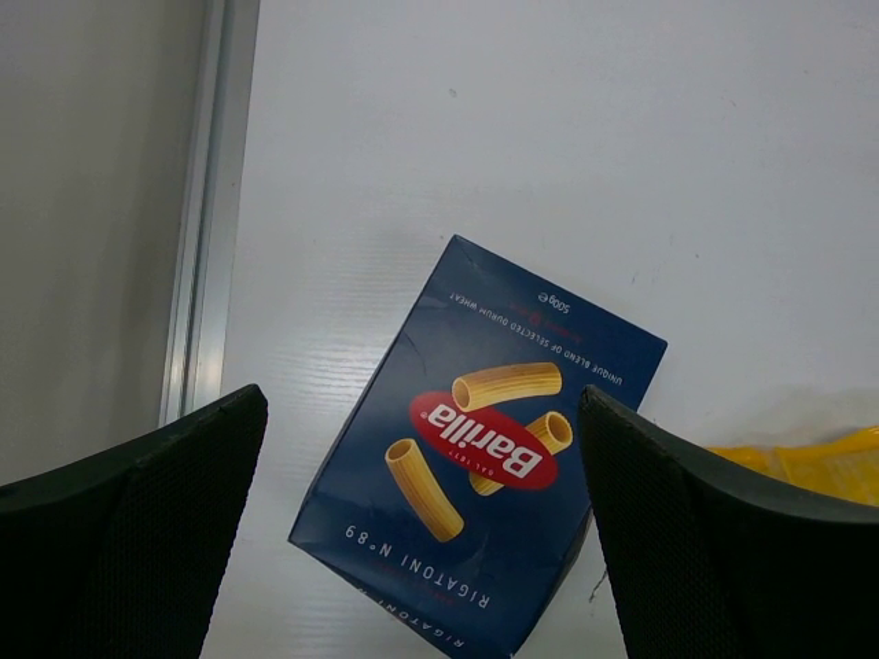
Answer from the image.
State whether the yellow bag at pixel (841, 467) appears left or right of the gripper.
right

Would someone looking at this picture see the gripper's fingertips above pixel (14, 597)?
yes

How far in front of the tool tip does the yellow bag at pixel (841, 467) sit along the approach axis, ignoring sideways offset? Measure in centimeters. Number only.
6.1

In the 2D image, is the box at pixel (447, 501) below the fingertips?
yes

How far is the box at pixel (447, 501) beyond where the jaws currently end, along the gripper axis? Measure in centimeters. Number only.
3.3

